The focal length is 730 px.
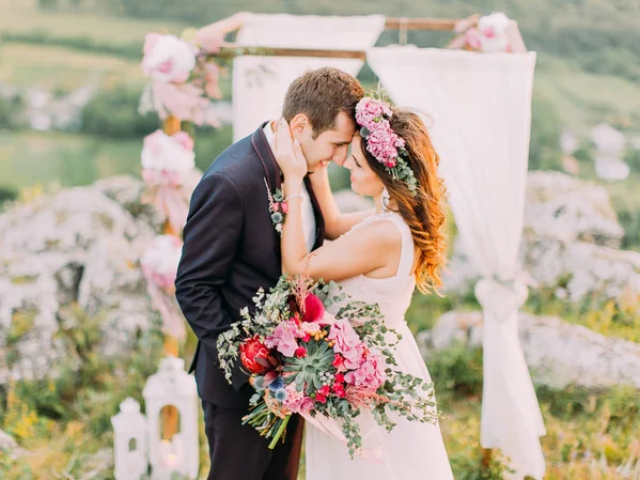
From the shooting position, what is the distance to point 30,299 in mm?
5080

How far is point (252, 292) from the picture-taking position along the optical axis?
2686 millimetres

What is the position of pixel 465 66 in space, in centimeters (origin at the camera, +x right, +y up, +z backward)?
(66, 79, -331)

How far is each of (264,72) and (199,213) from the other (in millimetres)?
1236

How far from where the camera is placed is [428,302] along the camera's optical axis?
6.41m

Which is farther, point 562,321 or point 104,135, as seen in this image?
point 104,135

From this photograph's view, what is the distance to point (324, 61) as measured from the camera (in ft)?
12.4

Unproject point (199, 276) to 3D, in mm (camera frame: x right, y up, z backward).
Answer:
(-425, -128, -2561)

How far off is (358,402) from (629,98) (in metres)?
6.16

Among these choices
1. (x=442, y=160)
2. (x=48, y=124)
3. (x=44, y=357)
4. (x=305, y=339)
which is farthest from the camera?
(x=48, y=124)

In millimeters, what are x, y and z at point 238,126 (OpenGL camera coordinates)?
(-404, 563, -3619)

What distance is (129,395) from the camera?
4.74 meters

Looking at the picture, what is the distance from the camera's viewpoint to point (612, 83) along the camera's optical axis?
24.7 feet

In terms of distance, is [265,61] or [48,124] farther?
[48,124]

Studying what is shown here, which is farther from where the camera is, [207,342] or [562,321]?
[562,321]

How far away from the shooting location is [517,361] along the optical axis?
3607 millimetres

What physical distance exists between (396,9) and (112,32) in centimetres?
327

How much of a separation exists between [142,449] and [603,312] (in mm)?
3682

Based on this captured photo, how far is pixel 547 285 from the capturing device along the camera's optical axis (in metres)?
5.96

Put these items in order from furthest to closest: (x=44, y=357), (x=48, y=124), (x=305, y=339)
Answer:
(x=48, y=124), (x=44, y=357), (x=305, y=339)

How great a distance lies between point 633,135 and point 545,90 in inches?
40.7

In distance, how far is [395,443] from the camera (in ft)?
9.04

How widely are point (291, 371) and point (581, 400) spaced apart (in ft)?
10.6
